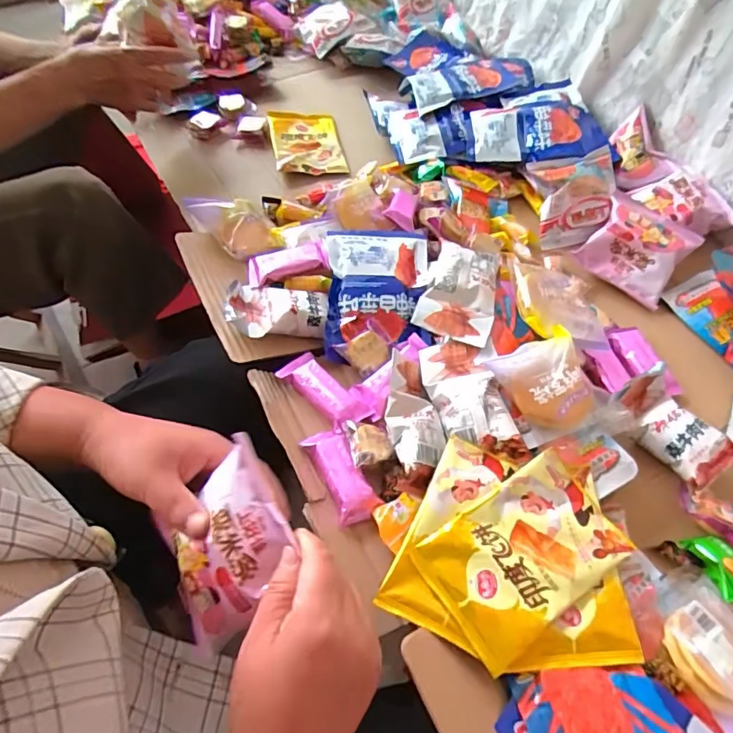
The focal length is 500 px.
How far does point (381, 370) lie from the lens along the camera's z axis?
1.694 feet

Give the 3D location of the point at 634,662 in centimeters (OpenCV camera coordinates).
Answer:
(19.8, 21.9, 36.4)

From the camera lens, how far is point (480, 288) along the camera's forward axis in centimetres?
52.4

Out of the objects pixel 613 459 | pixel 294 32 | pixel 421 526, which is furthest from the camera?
pixel 294 32

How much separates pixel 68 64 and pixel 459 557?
0.763 meters

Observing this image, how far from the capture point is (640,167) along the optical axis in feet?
2.157

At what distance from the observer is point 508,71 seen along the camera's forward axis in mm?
786

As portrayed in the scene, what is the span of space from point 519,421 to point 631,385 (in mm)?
120

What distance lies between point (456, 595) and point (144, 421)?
0.895 ft

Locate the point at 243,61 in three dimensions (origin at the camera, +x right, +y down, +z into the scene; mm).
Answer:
(-219, -545, 910)

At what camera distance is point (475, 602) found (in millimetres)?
376

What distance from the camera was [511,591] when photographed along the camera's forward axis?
37.9cm

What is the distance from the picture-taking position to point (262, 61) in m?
0.906

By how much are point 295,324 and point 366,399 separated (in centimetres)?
11.3

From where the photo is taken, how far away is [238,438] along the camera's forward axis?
1.145ft

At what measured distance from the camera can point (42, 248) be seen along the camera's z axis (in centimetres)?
75.7

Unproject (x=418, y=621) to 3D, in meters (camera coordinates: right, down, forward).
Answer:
(0.039, 0.188, 0.369)

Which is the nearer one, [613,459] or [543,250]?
[613,459]

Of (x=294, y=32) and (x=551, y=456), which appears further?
(x=294, y=32)

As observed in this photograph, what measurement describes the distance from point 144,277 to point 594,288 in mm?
658

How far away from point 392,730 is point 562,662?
0.443ft

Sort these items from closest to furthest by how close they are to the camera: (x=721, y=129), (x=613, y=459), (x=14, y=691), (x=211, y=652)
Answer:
(x=14, y=691) < (x=211, y=652) < (x=613, y=459) < (x=721, y=129)

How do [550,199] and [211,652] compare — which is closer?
[211,652]
